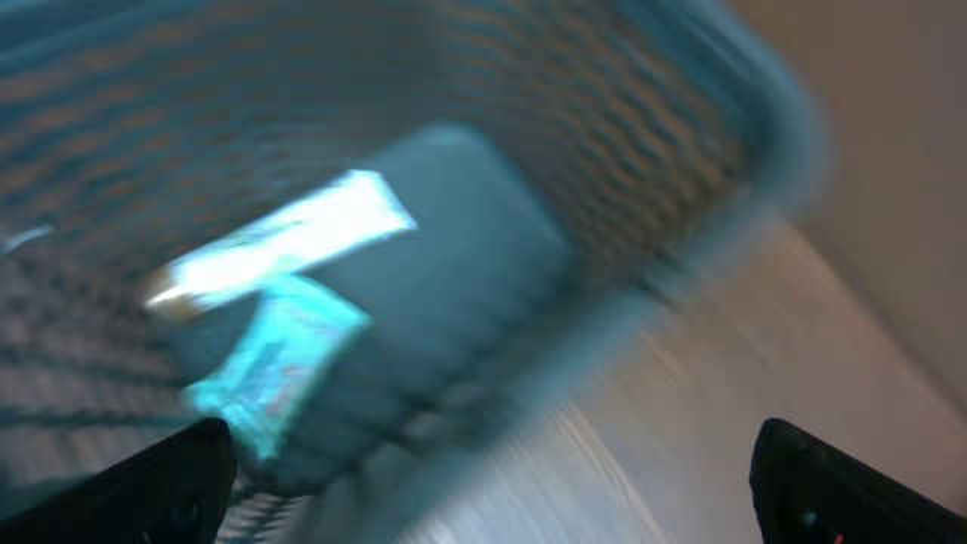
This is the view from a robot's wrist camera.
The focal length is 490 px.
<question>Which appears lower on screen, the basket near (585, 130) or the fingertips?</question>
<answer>the fingertips</answer>
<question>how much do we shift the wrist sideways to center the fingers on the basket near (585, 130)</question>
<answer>right by 3.2 inches</answer>
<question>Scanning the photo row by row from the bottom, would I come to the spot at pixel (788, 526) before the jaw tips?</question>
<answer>yes</answer>
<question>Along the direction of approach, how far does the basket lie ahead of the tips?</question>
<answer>13.4 inches</answer>
